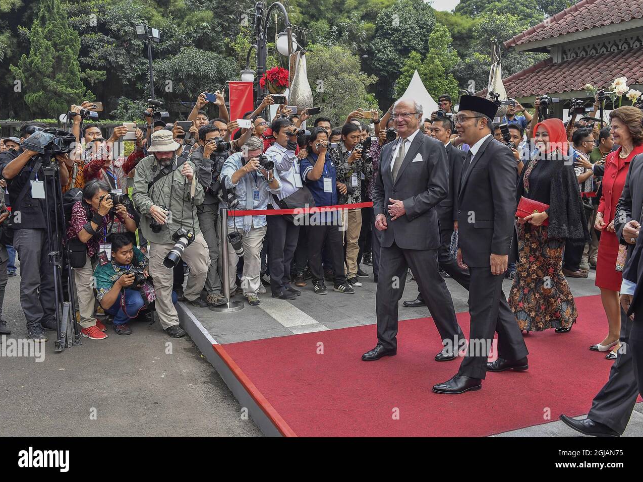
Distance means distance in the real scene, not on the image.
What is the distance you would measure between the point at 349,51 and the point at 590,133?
102 feet

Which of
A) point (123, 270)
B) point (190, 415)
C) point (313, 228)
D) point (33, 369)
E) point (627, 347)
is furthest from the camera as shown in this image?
point (313, 228)

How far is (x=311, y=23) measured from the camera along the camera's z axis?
40968 millimetres

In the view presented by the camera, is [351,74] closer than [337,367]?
No

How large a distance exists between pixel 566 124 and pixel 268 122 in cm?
572

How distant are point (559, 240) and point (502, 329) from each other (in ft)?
4.43

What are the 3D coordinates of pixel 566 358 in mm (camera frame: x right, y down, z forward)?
(2031, 972, 4897)

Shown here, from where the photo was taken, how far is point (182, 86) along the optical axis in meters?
30.6

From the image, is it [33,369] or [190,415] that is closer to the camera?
[190,415]

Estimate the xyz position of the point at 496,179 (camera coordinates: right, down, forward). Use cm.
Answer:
(122, -43, 411)

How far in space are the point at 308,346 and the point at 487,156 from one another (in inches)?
90.2

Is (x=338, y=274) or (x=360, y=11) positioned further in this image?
(x=360, y=11)

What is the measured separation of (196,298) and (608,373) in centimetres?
417

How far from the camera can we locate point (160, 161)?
19.4ft

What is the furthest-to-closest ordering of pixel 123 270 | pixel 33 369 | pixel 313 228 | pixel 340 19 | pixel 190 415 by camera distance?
pixel 340 19, pixel 313 228, pixel 123 270, pixel 33 369, pixel 190 415

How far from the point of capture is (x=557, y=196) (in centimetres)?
532

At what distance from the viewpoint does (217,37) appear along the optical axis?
112ft

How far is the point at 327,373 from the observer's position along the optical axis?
15.1 ft

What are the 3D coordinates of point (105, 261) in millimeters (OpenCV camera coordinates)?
(-2119, 205, 5794)

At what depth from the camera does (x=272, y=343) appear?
209 inches

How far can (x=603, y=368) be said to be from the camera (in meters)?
4.67

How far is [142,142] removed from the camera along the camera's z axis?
23.2ft

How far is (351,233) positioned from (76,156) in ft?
11.2
